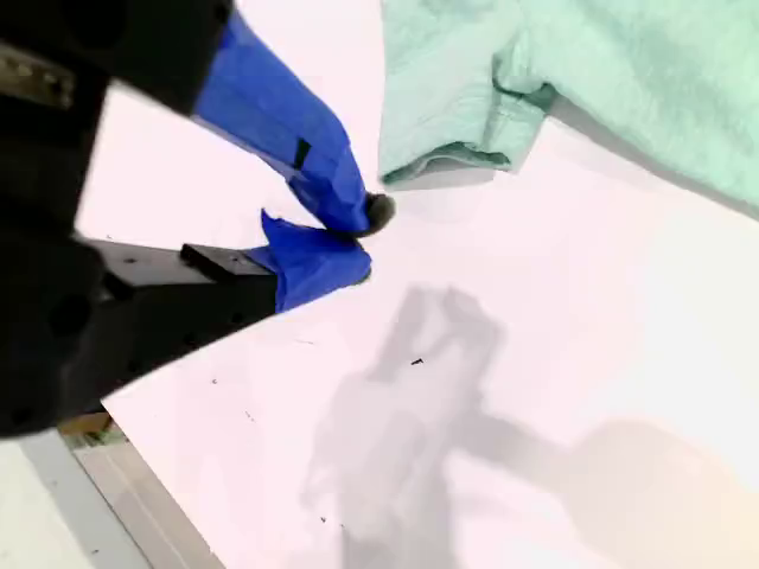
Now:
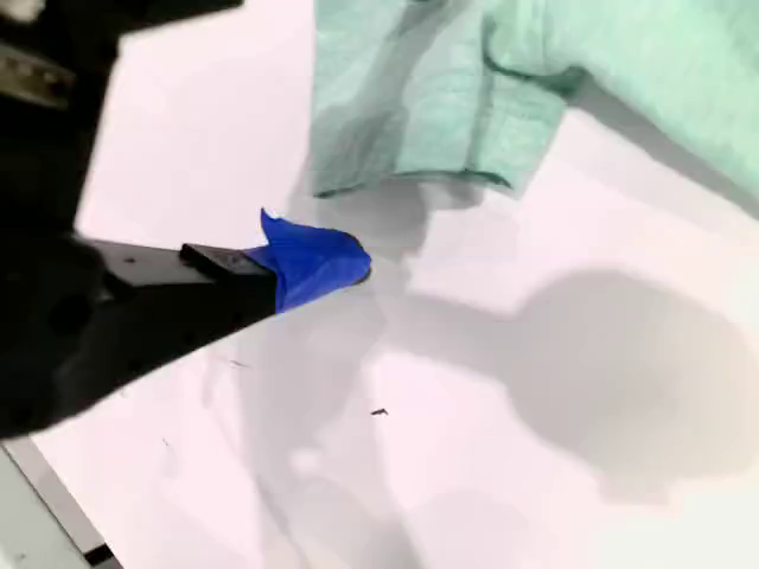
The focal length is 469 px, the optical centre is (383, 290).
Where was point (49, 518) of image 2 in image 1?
[114, 520]
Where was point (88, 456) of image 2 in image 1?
[172, 441]
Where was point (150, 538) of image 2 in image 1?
[222, 503]
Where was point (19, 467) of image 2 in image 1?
[90, 476]
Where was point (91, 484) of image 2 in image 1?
[173, 464]
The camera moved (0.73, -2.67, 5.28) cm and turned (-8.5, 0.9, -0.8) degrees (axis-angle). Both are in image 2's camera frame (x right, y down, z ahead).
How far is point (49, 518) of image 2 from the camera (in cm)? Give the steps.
Same point in image 1: (114, 520)
Lens distortion: small
With the camera's turn undone = (114, 520) rotated by (8.5, -0.9, 0.8) degrees = (117, 437)
Parallax in y = 437 - 518 = -81 px
Pixels from centre = 437 - 290 = 147 px
Depth = (focal length × move down - pixels from centre × move ahead) / parallax = (469 × (-2.67) - 147 × 5.28) / (-81) = (-1252.23 - 776.16) / (-81) = -2028.39 / (-81) = 25.0 cm
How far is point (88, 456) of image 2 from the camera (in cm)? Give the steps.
Same point in image 1: (172, 441)
Lens distortion: small
With the camera's turn undone = (172, 441) rotated by (8.5, -0.9, 0.8) degrees = (169, 365)
Parallax in y = 365 - 456 = -91 px
Pixels from centre = 365 - 290 = 75 px
Depth = (focal length × move down - pixels from centre × move ahead) / parallax = (469 × (-2.67) - 75 × 5.28) / (-91) = (-1252.23 - 396) / (-91) = -1648.23 / (-91) = 18.1 cm
